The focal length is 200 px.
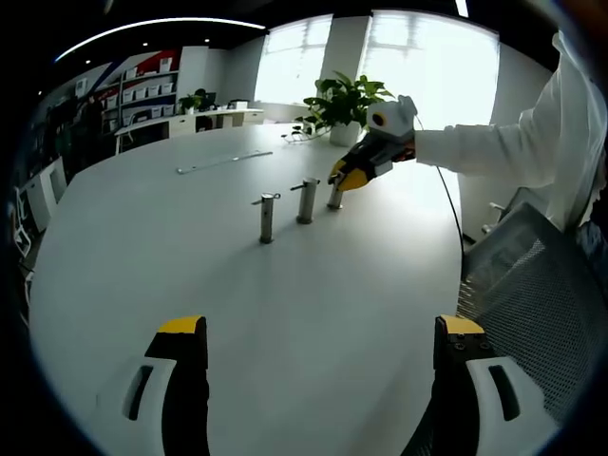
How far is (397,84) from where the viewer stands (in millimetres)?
1848

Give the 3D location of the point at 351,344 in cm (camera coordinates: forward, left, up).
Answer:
(15.8, -3.1, -9.9)

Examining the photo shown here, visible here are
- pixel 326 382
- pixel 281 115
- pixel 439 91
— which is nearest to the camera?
pixel 326 382

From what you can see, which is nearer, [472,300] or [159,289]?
[159,289]

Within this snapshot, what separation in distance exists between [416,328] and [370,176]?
0.741 ft

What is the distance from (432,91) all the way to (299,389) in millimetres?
2693

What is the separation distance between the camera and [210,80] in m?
3.49

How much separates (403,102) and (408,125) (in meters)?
0.04

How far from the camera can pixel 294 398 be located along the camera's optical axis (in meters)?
0.11

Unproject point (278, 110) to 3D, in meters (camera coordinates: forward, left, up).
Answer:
(3.175, 0.691, 2.229)

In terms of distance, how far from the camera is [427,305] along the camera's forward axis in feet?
0.67

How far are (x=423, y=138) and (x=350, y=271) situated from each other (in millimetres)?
265

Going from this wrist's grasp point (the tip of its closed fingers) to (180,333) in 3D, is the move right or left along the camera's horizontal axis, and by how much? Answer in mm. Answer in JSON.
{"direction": "left", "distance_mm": 70}

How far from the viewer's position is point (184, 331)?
0.08 metres

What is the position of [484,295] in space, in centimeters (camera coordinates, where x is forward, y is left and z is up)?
(22.6, -26.9, -10.2)

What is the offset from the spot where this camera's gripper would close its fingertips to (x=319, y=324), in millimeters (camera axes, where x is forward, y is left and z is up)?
(55, 1, -25)

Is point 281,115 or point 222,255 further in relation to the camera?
point 281,115

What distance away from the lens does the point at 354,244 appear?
276mm

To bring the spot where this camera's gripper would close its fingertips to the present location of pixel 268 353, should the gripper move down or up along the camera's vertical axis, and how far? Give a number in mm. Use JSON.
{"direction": "down", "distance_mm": 40}

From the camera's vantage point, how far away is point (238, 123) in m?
2.78

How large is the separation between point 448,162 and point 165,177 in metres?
0.59

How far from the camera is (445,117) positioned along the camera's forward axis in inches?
66.59

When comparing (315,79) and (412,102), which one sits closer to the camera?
(412,102)

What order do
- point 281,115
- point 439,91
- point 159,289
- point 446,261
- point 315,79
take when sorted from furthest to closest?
point 281,115 > point 315,79 > point 439,91 > point 446,261 > point 159,289

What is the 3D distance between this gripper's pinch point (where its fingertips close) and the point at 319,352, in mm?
53

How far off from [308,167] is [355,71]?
254.0 cm

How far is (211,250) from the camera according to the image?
0.718 feet
